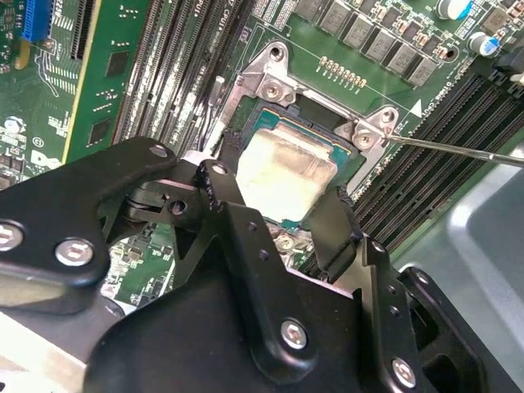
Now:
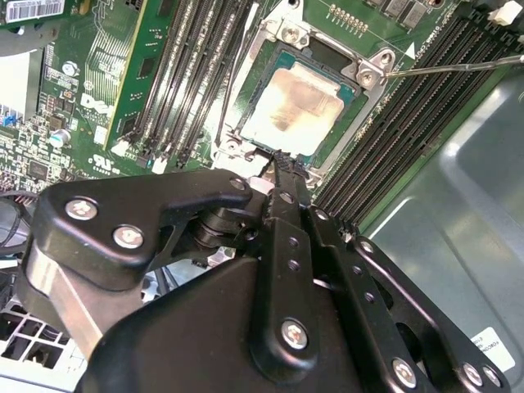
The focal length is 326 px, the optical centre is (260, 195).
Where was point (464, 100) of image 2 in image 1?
[478, 163]
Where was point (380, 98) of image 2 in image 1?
[380, 159]
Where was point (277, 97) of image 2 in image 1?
[259, 159]
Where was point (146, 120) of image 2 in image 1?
hidden
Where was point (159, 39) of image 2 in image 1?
[113, 99]
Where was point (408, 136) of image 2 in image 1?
[412, 200]
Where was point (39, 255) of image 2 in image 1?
out of view
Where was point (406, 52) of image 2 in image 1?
[411, 110]
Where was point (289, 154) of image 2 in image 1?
[274, 219]
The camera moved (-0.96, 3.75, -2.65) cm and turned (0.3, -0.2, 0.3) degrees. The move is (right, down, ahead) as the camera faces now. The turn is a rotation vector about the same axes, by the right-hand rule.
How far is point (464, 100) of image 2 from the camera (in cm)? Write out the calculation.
Same point in image 1: (478, 163)
Lens distortion: small
Without the rotation = (478, 163) rotated by (-0.3, 0.2, -0.3) degrees = (479, 164)
Shift in y = 164 - 100 = 64 px
Pixels from centre = 164 - 195 = -31 px
Depth = (focal length * move down - pixels from centre * move ahead) / shift = (326 * 3.75 - (-31) * (-2.65)) / 64 = (1222.5 - 82.15) / 64 = 1140.35 / 64 = 17.8 cm
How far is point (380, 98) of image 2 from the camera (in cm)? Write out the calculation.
Same point in image 1: (380, 159)
Lens distortion: small
Without the rotation = (380, 159) rotated by (-0.3, 0.2, -0.3) degrees = (381, 160)
Shift in y = 160 - 98 = 62 px
Pixels from centre = 160 - 195 = -35 px
Depth = (focal length * move down - pixels from centre * move ahead) / shift = (326 * 3.75 - (-35) * (-2.65)) / 62 = (1222.5 - 92.75) / 62 = 1129.75 / 62 = 18.2 cm
